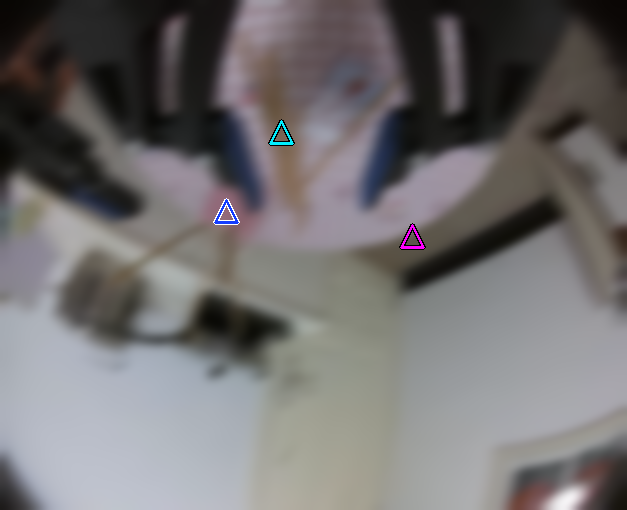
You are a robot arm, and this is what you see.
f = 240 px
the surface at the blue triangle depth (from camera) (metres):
0.285
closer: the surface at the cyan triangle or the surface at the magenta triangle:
surface at the cyan triangle
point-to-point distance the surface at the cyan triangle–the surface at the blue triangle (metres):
0.122
